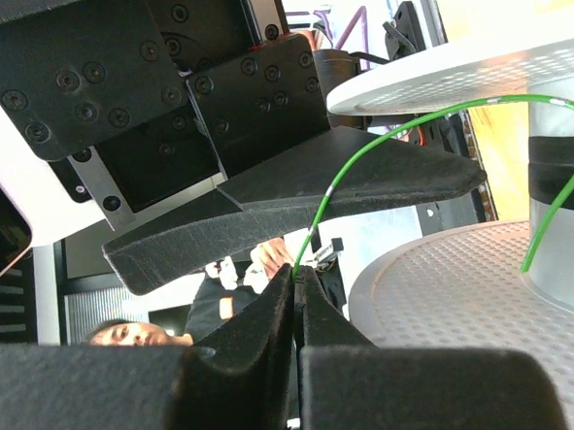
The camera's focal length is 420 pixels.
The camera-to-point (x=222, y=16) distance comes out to 15.4 cm.
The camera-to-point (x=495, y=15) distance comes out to 32.1 cm.
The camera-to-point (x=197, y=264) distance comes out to 14.9 cm.
